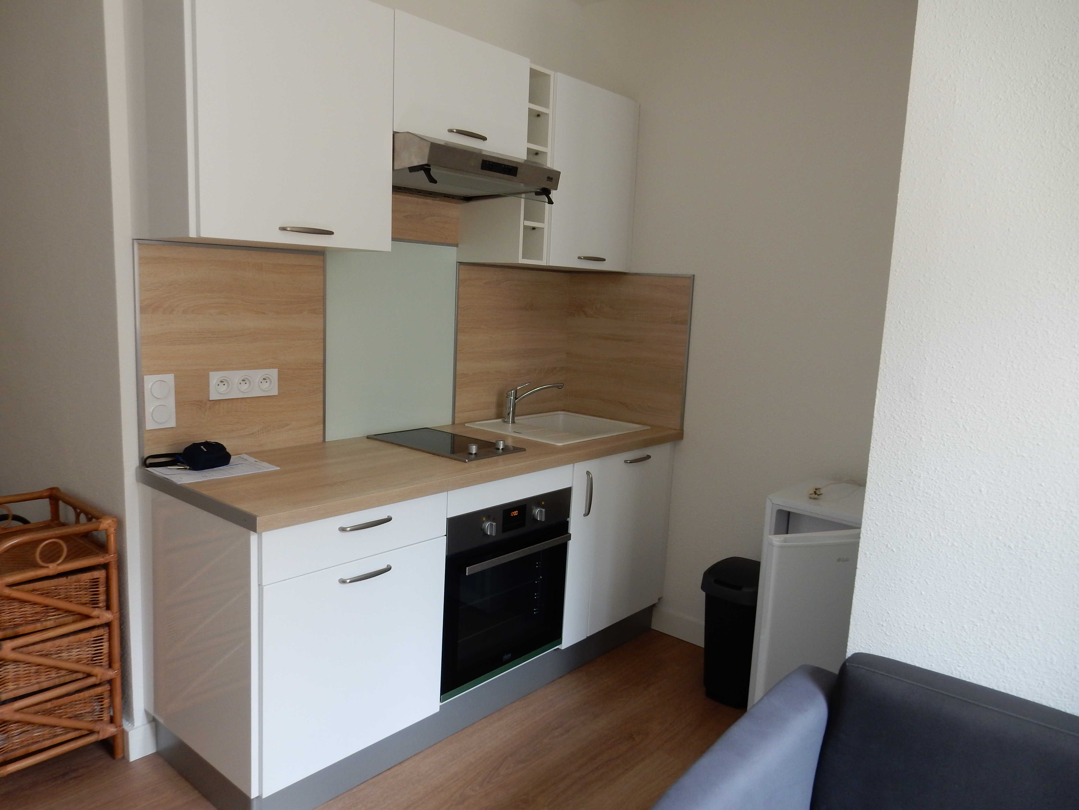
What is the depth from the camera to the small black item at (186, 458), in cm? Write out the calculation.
Edge pixels: (143, 465), (228, 452)
Actual span parallel to the image plane ~ 25.2 cm
Span in the image = sqrt((228 - 143)**2 + (465 - 452)**2) = 86 px
Focal length ~ 780 px
Depth = focal length * actual span / span in the image = 780 * 25.2 / 86 = 228.6 cm
